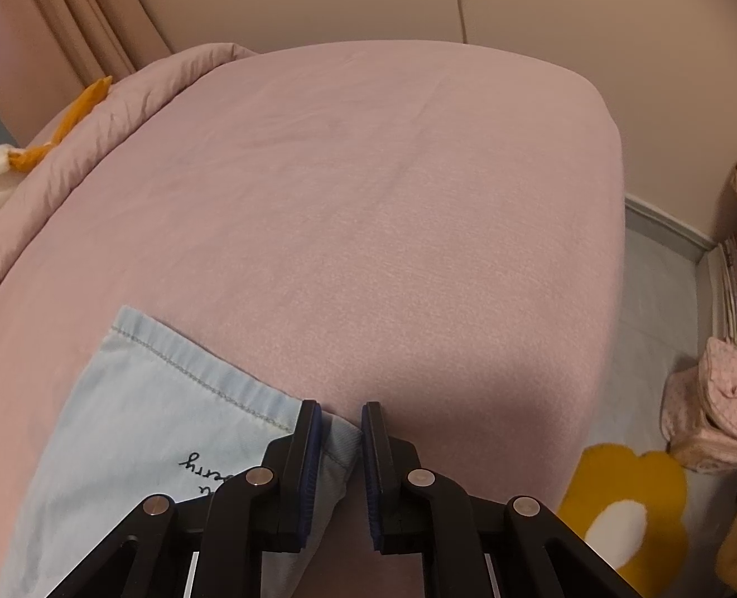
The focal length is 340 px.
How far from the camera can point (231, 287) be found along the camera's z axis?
0.151 m

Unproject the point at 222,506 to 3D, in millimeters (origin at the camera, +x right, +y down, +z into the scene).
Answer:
(-31, 44, 59)

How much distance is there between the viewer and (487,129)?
0.186 m

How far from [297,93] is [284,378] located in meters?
0.273

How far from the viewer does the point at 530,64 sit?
249 mm

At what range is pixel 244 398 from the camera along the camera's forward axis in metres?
0.113

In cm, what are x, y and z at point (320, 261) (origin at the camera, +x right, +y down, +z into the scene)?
(-2.0, -1.6, 14.7)

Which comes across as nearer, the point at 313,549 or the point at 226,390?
the point at 313,549

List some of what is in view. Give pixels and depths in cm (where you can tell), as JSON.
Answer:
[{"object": "pants", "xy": [137, 422], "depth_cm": 11.3}, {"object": "yellow flower rug", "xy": [622, 523]}]

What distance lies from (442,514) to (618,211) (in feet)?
0.572

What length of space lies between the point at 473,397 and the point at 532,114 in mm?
196

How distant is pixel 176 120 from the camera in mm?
350

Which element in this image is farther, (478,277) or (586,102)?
(586,102)

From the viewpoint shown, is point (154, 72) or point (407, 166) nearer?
point (407, 166)

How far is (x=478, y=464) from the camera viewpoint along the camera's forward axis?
0.304 ft

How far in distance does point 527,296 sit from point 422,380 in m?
0.050

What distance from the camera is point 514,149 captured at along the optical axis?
0.169 m

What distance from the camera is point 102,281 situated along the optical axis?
186 millimetres
